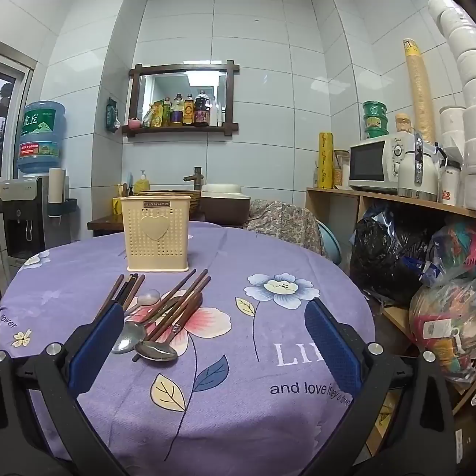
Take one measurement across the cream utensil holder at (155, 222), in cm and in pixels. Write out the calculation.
Real size ≈ 13.1 cm
Edges: (124, 233), (187, 233)
Size in pixels = 187 - 124 = 63 px
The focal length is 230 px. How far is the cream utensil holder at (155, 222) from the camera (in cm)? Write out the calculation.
Depth = focal length * real size / size in pixels = 230 * 13.1 / 63 = 47.8 cm
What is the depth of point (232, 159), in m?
1.418
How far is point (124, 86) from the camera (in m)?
1.228
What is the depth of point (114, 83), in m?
1.092
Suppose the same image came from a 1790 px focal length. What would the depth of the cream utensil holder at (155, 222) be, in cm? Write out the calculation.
Depth = focal length * real size / size in pixels = 1790 * 13.1 / 63 = 372.2 cm
